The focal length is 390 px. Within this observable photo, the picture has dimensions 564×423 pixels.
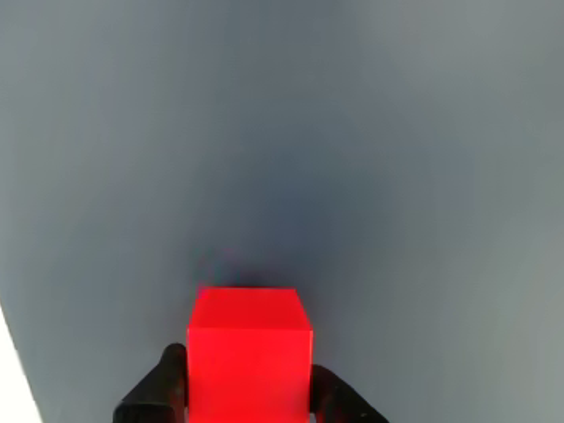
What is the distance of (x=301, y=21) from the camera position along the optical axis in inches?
5.29

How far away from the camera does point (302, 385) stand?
104 mm

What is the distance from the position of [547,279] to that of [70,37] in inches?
7.55

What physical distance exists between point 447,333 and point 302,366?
0.261ft

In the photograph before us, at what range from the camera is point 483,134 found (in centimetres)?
14.8

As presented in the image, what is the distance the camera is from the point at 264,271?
146 millimetres

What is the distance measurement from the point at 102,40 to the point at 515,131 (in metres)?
0.14

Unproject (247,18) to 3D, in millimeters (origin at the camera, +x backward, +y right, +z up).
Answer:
(-132, -12, 64)

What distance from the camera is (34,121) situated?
0.13 m

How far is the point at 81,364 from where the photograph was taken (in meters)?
0.14

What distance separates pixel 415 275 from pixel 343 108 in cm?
6.7

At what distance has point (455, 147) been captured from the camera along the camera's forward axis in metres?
0.15

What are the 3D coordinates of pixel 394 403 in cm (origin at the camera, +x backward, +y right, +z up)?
(-16.1, 4.4, -7.6)

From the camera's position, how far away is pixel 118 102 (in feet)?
0.43

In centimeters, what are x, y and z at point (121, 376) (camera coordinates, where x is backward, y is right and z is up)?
(-14.5, -6.3, -6.5)

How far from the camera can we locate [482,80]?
0.475ft

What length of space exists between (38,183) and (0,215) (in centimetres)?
1.9

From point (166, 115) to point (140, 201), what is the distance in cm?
3.2
